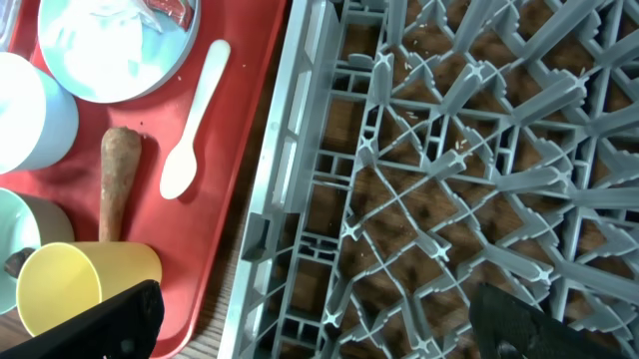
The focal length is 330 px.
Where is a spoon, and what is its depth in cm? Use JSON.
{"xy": [195, 120], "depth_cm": 30.8}
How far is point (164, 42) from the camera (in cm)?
32.5
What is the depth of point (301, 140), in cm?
23.1
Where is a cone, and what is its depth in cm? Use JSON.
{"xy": [121, 184], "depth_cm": 30.4}
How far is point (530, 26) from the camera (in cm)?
25.7
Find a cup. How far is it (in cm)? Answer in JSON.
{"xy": [81, 284], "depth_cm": 27.2}
